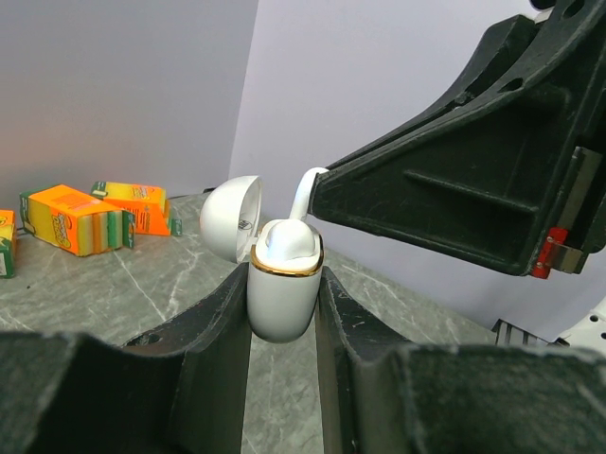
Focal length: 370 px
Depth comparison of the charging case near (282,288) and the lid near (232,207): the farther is the lid.
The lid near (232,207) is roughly twenty-one millimetres across.
